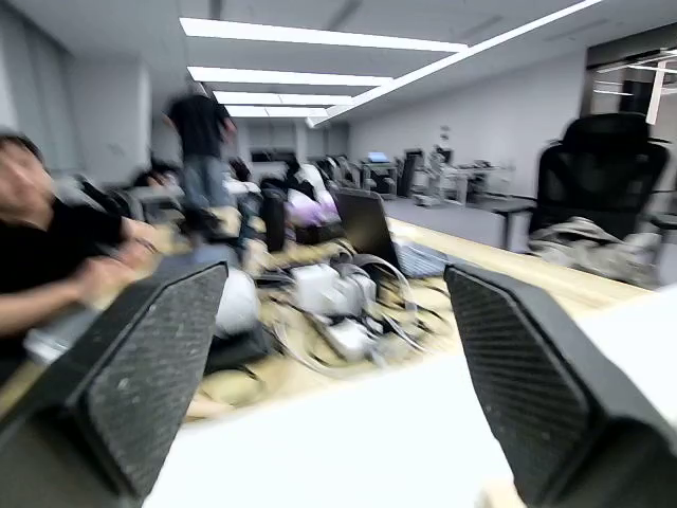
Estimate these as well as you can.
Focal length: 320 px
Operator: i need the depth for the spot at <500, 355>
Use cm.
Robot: 6.9 cm.
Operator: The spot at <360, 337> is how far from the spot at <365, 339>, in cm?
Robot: 1.0 cm.
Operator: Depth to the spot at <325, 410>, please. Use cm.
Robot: 39.9 cm.
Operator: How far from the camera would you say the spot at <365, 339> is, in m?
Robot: 0.509 m.
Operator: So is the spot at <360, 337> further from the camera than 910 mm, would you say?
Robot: No.
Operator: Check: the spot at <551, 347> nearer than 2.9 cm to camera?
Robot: No.
